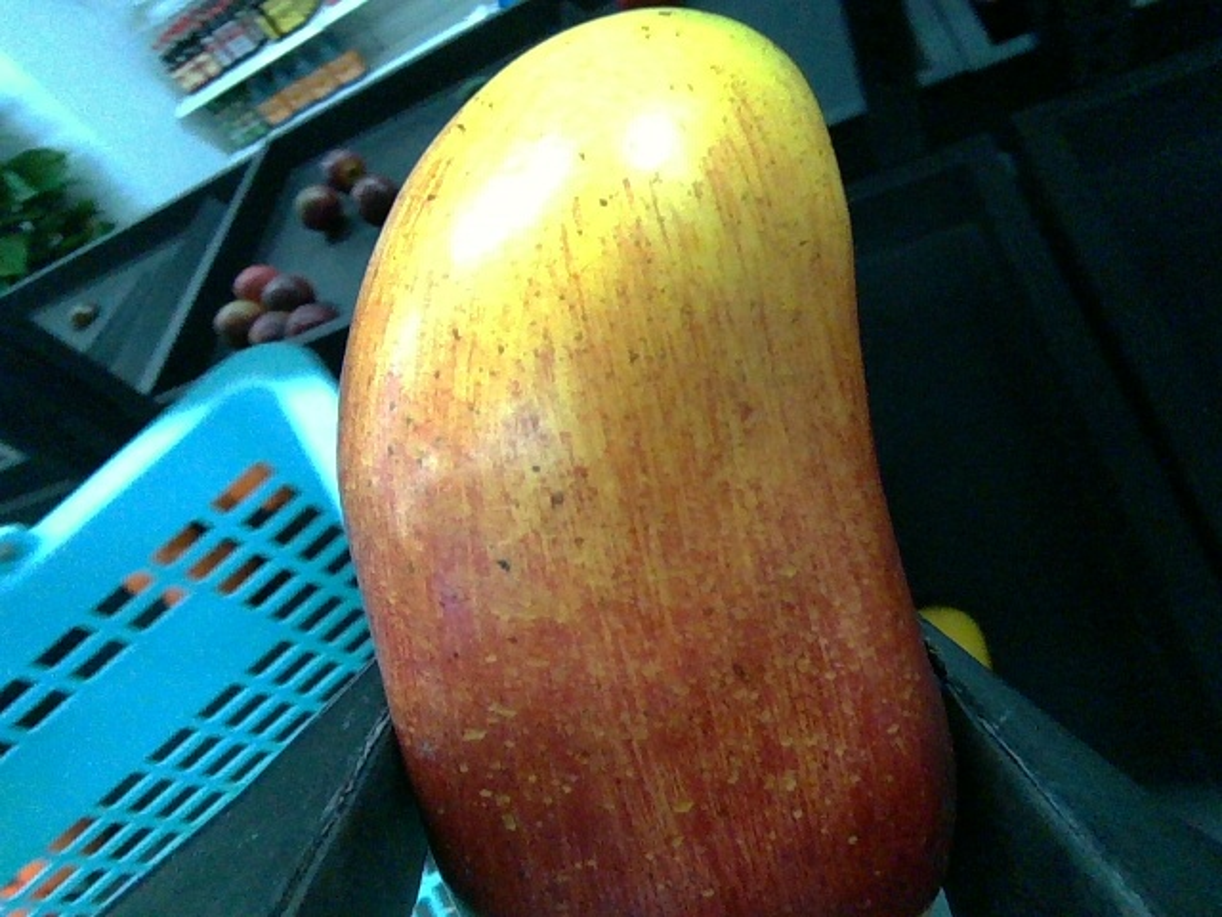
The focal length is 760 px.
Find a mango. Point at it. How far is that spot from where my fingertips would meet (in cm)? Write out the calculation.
Where the fingertips would meet: at (671, 638), depth ≈ 10.0 cm
Mango: at (631, 478), depth ≈ 6.2 cm
Ahead = object depth − fingertip depth = 6.2 − 10.0 = -3.8 cm
Right of the fingertips ≈ -0.6 cm
Down from the fingertips ≈ -2.2 cm
Distance = √(ahead² + right² + down²) = √((-3.8)² + (-0.6)² + (-2.2)²) = 4.4 cm
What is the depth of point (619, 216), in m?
0.063
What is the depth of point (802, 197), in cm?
6.8
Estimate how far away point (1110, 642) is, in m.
0.454
